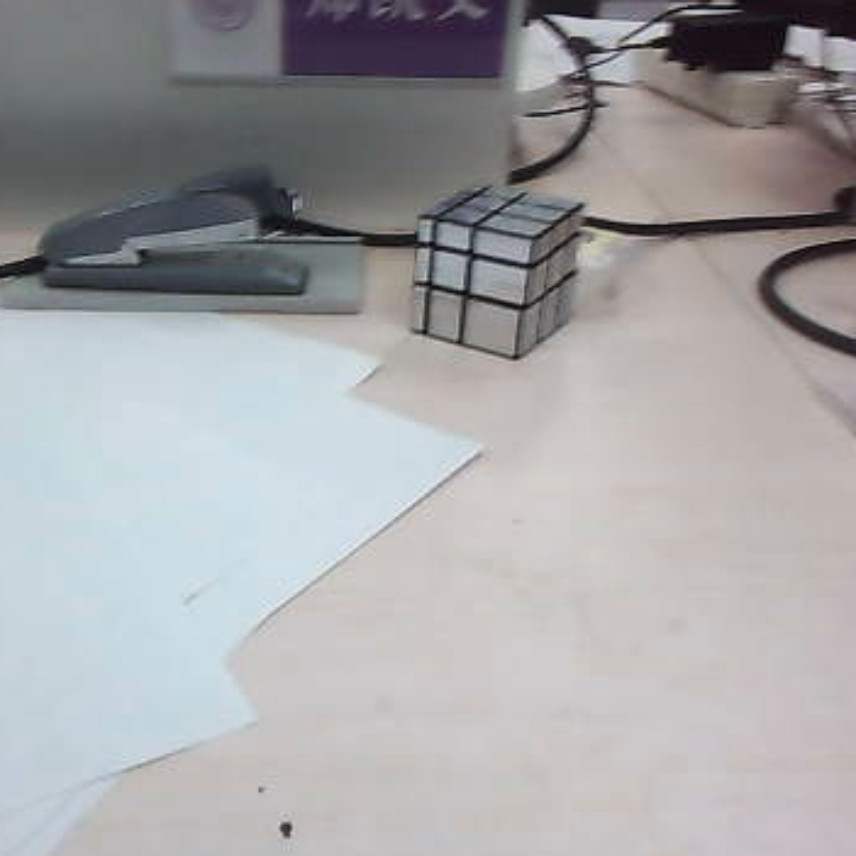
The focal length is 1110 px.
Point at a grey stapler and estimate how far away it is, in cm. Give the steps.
Pixel: (186, 237)
Edge pixels: (49, 230), (264, 230)
Size in pixels = 264 - 49 = 215 px
Real size ≈ 11.0 cm
Distance = focal length * real size / size in pixels = 1110 * 11.0 / 215 = 56.8 cm
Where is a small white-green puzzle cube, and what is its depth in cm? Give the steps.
Pixel: (496, 274)
Edge pixels: (488, 350), (503, 187)
Size in pixels = sqrt((503 - 488)^2 + (350 - 187)^2) = 164 px
Real size ≈ 7.9 cm
Distance = focal length * real size / size in pixels = 1110 * 7.9 / 164 = 53.5 cm
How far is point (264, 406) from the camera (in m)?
0.469
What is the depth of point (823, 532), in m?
0.389
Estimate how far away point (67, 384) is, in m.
0.484
